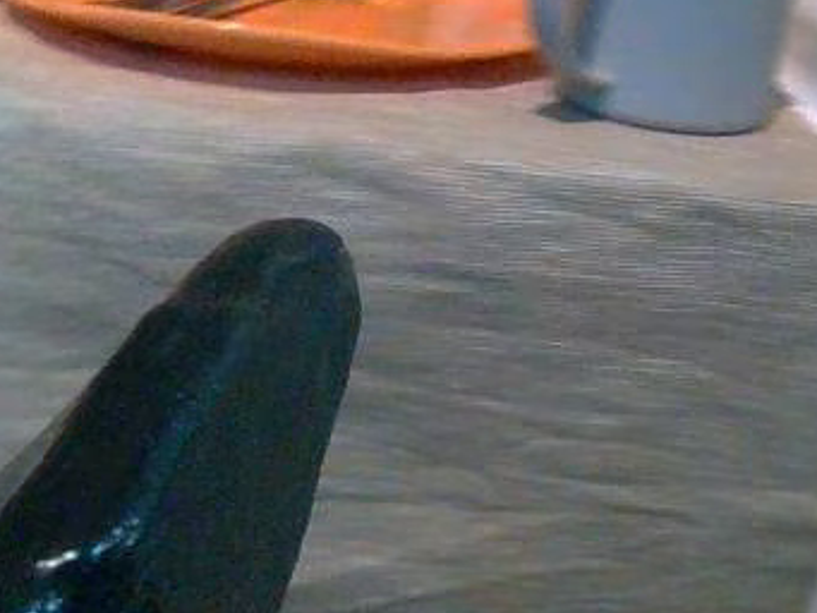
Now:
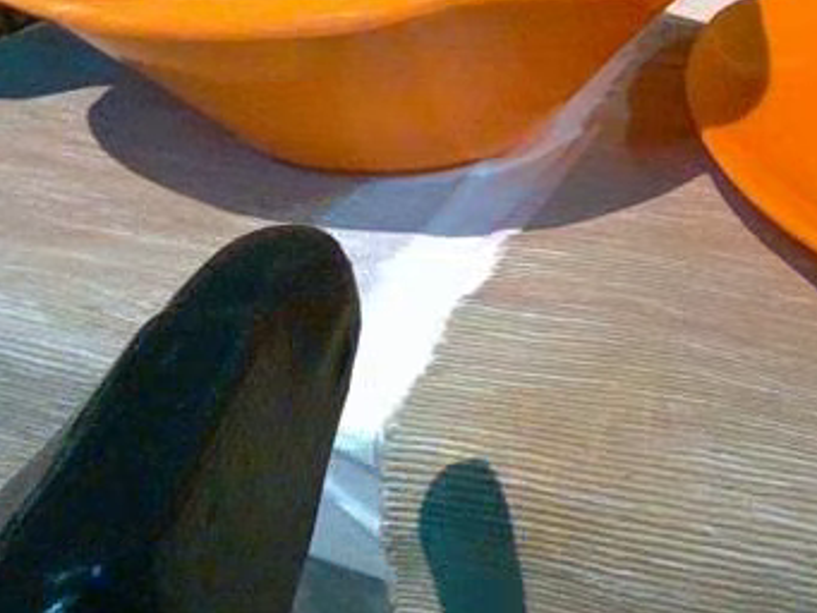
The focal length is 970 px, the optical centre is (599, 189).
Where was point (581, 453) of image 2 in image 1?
out of view
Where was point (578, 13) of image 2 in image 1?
out of view
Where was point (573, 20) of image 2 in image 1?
out of view
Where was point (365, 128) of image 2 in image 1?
out of view
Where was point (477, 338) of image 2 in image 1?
out of view
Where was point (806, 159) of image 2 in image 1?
out of view
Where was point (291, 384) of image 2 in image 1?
on the gripper
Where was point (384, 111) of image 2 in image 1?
out of view
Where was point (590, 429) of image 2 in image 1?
out of view
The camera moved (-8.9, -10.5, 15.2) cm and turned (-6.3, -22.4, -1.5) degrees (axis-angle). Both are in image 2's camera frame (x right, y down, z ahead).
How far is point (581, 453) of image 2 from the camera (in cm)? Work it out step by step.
Match in image 1: out of view, so can't triangulate
Depth by eye: about 14.5 cm
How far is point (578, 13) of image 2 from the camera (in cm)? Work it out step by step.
Match in image 1: out of view, so can't triangulate
Depth by eye: about 17.5 cm
